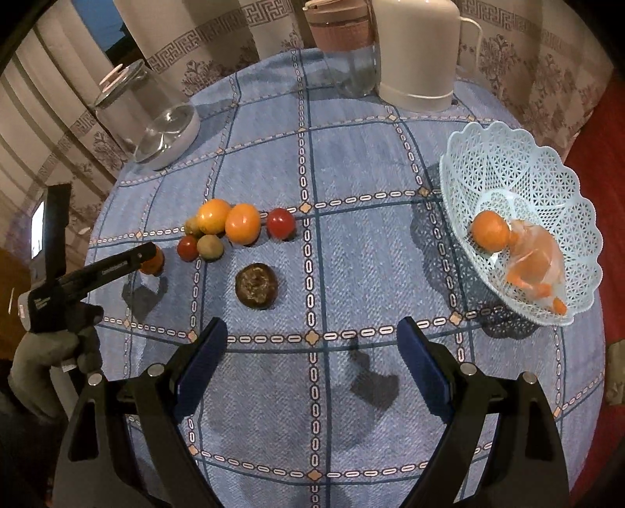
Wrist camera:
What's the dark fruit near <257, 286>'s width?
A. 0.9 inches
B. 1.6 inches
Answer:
B
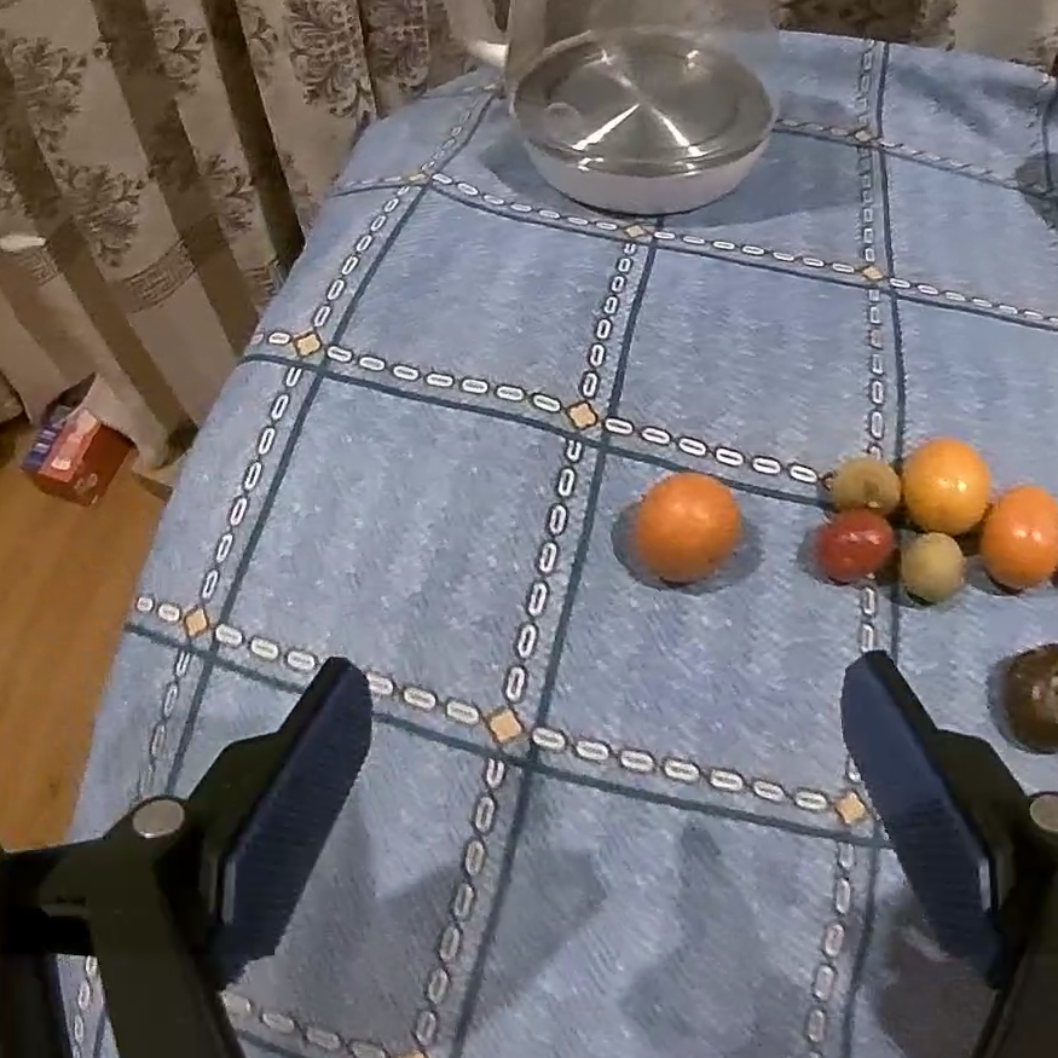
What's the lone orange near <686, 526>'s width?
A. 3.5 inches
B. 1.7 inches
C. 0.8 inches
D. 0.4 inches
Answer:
B
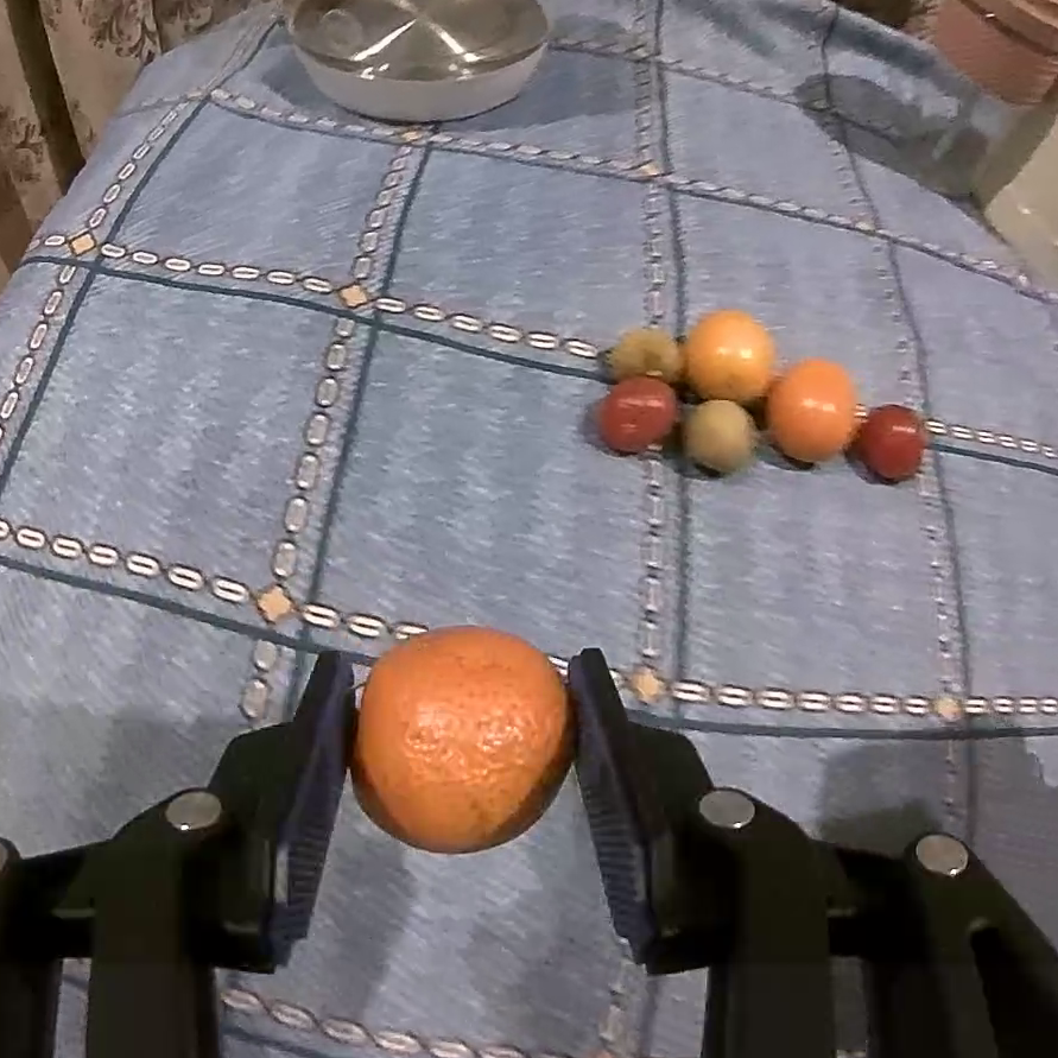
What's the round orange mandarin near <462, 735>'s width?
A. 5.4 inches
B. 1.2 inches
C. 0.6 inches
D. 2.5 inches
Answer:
B
